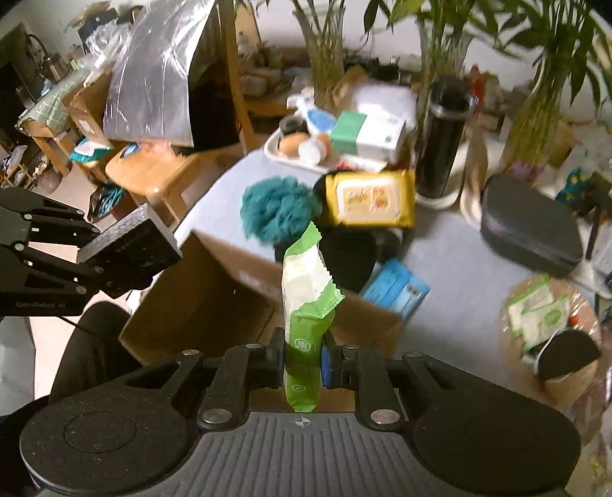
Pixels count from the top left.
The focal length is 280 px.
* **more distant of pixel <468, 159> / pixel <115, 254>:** Pixel <468, 159>.
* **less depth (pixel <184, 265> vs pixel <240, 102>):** Pixel <184, 265>.
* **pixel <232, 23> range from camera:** 566 mm.
